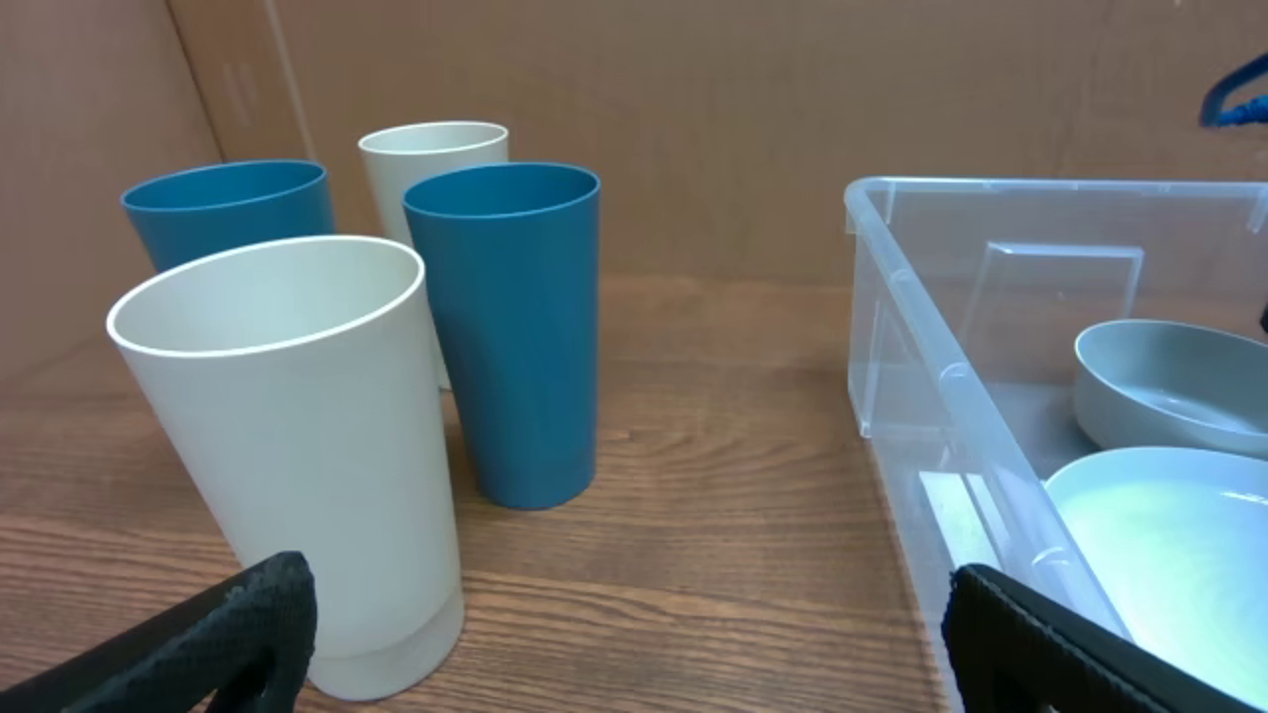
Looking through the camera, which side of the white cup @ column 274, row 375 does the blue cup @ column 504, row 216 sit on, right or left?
Right
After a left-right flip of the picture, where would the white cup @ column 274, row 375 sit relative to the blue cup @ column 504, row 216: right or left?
Right
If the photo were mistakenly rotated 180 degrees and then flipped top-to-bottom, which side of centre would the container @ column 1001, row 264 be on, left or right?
Left
